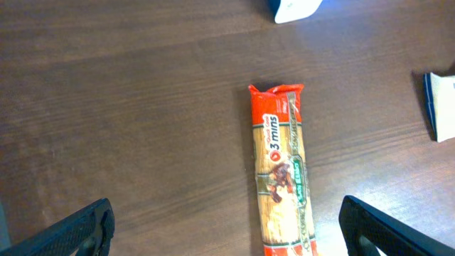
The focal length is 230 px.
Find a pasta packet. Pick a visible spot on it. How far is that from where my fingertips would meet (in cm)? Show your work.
Where the fingertips would meet: at (226, 210), depth ≈ 9.5 cm
Pasta packet: at (281, 180), depth ≈ 35.2 cm
Forward = object depth - fingertip depth = 35.2 - 9.5 = 25.7 cm
Right of the fingertips ≈ 8.2 cm
Down from the fingertips ≈ 4.5 cm
Distance = √(forward² + right² + down²) = √(25.7² + 8.2² + 4.5²) = 27.3 cm
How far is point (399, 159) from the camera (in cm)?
44.2
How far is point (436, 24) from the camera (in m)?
0.512
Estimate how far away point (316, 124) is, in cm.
41.8
